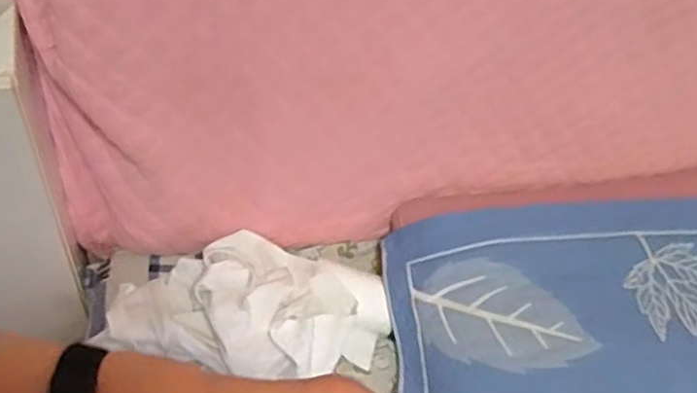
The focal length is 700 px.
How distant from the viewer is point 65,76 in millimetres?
774

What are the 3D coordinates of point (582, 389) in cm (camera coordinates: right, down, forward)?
(30.4, 25.3, 92.0)

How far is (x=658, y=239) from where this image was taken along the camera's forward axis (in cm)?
104.9

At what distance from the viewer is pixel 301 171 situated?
37.11 inches

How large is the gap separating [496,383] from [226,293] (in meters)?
0.37

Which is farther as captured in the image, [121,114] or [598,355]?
[598,355]

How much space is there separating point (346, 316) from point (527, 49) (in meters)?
0.41

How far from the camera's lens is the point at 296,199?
97.3 centimetres

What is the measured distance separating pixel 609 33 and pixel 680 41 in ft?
0.36

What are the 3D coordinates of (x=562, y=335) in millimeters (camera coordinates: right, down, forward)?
(285, 188, 949)

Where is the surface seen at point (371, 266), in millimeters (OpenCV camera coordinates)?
(33, 106, 1054)

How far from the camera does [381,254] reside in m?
1.05

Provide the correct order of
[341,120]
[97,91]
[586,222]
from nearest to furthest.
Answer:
[97,91]
[341,120]
[586,222]

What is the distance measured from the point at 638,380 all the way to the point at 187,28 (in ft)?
2.37

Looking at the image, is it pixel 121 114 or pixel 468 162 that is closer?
pixel 121 114

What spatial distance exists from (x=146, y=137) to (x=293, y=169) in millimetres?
200

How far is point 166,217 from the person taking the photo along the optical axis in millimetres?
928

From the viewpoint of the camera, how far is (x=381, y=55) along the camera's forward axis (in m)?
0.85

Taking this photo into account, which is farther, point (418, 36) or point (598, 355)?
point (598, 355)

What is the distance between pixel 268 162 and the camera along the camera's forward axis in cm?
91.7

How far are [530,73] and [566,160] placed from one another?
0.649 feet

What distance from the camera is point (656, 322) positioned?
99.3 cm

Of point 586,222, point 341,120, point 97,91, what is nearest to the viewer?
point 97,91
